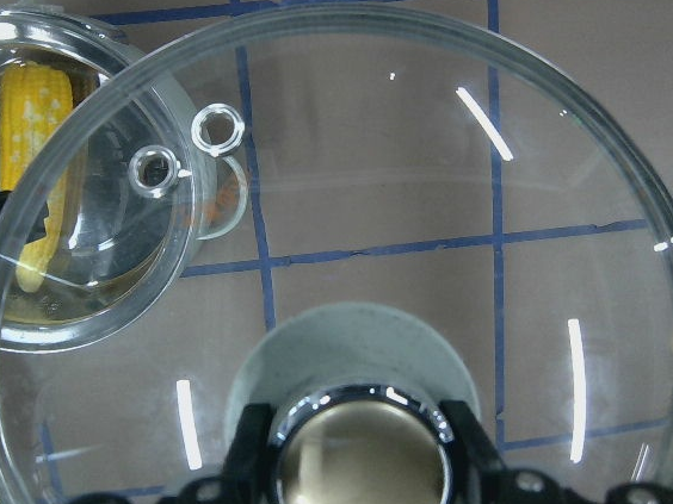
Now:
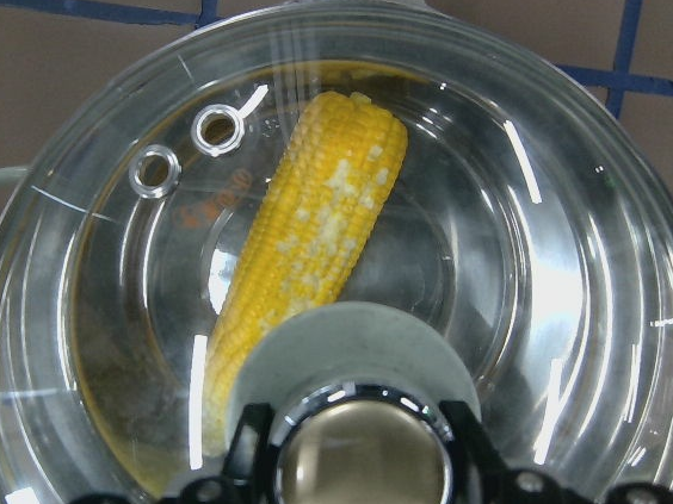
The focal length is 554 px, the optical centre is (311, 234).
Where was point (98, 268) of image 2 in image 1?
out of view
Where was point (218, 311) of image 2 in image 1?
hidden
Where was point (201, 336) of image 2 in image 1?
out of view
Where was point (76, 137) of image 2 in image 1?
out of view
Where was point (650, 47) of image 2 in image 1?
out of view
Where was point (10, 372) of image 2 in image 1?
out of view
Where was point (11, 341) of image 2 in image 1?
out of view
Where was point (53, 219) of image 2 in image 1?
out of view
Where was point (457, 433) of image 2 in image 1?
on the gripper
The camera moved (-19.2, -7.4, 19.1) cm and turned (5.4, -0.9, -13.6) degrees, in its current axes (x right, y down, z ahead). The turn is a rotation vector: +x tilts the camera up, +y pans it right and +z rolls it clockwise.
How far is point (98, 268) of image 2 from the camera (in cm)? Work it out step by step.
Match in image 1: out of view, so can't triangulate
Depth ≈ 21.0 cm
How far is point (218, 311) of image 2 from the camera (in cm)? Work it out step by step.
Match in image 1: hidden, so can't triangulate
Depth ≈ 26.7 cm
